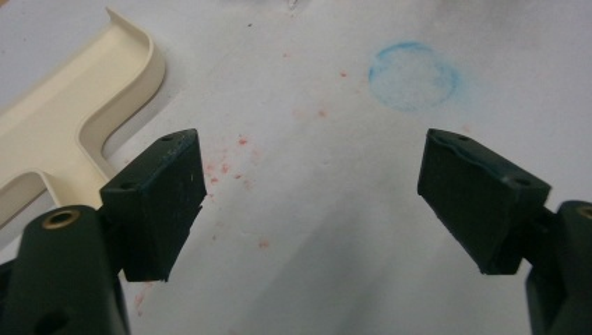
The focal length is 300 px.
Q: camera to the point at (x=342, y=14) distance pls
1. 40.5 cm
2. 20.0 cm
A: 2
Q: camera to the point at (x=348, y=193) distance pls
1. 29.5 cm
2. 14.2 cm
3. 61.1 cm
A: 2
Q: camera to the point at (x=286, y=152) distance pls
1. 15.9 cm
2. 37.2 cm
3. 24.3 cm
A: 1
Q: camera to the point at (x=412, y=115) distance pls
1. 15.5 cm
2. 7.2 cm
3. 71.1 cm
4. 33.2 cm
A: 1
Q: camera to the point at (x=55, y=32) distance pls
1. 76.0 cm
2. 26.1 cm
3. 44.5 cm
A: 2
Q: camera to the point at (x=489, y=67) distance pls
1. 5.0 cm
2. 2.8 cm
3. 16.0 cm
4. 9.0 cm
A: 3
